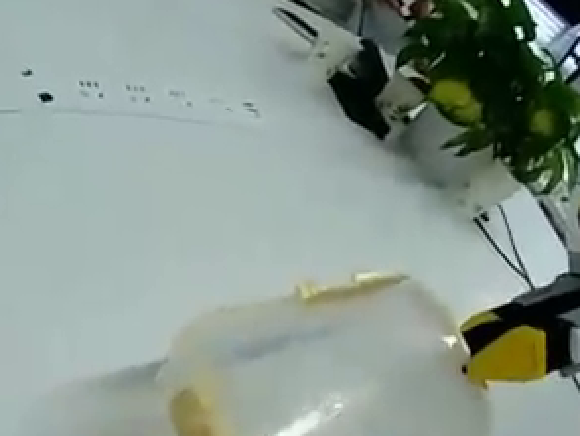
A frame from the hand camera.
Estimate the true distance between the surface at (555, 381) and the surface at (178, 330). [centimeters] approx 59.6 cm
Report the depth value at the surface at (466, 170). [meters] That's 0.604 m.
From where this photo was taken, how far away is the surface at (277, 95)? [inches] It's roughly 18.9 in from the lens.
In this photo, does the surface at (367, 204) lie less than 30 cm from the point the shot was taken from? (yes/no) no
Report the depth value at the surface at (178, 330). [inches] 8.0 in, roughly.
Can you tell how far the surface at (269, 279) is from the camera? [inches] About 10.6 in from the camera.
